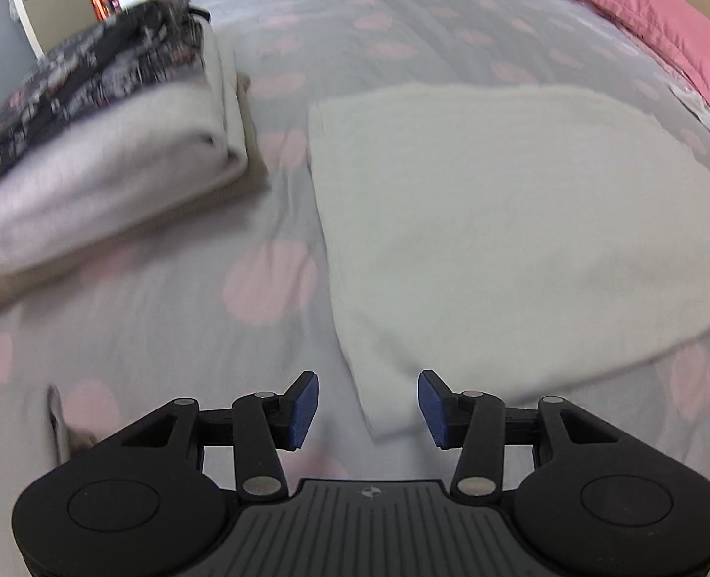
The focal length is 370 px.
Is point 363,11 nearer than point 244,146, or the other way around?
point 244,146

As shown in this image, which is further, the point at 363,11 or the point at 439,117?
the point at 363,11

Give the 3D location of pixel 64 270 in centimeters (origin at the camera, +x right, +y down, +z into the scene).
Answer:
(-28.1, -1.9, 27.3)

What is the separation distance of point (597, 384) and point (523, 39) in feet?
2.05

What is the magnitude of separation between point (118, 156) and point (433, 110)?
0.31 m

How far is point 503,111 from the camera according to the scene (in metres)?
0.35

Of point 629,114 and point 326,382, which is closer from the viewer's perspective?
point 326,382

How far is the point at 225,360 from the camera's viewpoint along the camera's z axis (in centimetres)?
23.5

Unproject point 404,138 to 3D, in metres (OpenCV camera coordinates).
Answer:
(0.048, -0.149, 0.341)

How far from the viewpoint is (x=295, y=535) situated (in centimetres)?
4.9

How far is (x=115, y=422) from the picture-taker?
0.699 feet

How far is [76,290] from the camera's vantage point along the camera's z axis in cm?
27.1

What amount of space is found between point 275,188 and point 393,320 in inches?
6.34

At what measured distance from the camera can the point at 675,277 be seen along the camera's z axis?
0.25m

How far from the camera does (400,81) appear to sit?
40.8 centimetres

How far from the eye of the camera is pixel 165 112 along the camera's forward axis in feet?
0.65

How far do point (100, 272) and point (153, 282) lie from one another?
0.07 meters
